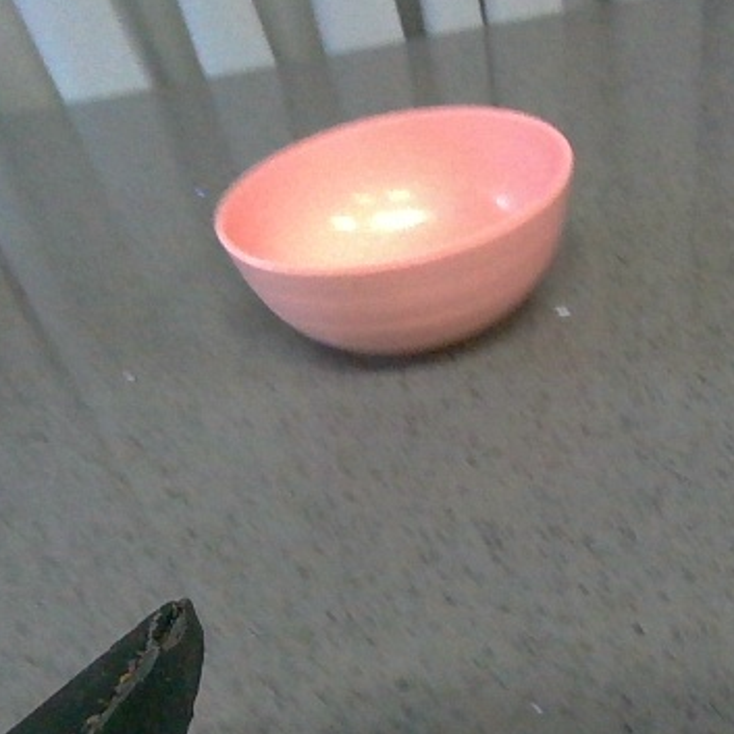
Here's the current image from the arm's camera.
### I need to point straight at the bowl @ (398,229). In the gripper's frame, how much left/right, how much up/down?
left by 0.030 m, then down by 0.038 m

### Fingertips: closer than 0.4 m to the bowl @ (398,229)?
yes

